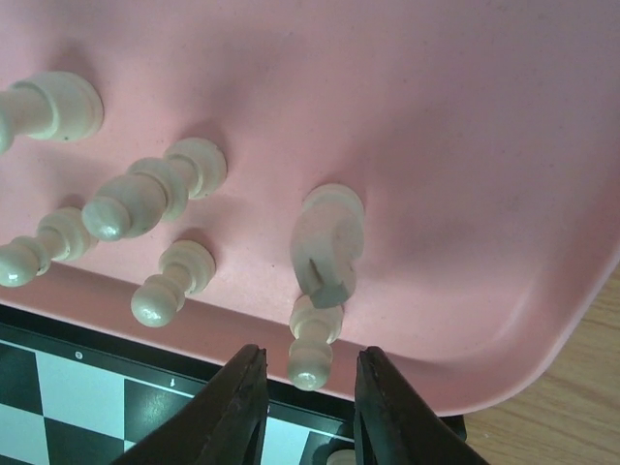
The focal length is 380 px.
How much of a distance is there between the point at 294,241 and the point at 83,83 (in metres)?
0.073

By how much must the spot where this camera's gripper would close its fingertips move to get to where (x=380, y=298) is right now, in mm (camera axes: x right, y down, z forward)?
(20, -14, 18)

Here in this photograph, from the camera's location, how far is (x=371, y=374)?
0.244 feet

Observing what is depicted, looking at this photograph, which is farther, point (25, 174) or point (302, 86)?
point (25, 174)

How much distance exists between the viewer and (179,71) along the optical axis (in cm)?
9.5

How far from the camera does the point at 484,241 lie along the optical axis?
102mm

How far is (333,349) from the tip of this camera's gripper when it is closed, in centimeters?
2.6

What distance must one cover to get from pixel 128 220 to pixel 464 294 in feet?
0.295

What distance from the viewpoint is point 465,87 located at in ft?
0.286

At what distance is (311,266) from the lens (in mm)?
70

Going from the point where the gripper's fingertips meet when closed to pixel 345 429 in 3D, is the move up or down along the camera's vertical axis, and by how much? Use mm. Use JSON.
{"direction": "down", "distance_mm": 28}

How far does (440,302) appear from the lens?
0.111 meters

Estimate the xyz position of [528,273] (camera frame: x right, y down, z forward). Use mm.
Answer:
(60, 11, 104)

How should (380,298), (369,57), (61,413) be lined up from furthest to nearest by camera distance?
(61,413) → (380,298) → (369,57)

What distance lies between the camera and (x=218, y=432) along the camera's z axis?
5.5 cm

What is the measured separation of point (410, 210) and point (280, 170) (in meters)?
0.036

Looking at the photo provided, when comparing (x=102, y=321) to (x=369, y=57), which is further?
(x=102, y=321)

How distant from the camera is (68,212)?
0.372ft

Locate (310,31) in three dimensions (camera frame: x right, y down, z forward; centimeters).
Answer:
(0.0, -4.6, 8.7)

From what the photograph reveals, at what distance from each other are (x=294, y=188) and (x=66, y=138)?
6.0cm

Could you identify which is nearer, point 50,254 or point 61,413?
point 50,254

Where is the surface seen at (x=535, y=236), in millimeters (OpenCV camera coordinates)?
(59, 1, 99)

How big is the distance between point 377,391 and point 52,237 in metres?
0.097

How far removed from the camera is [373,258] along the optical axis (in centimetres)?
10.9

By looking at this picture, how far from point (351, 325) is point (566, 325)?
58mm

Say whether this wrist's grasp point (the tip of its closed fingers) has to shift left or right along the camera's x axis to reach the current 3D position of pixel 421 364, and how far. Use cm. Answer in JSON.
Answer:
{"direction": "right", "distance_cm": 3.4}

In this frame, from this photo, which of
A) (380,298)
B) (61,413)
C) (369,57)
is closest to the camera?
(369,57)
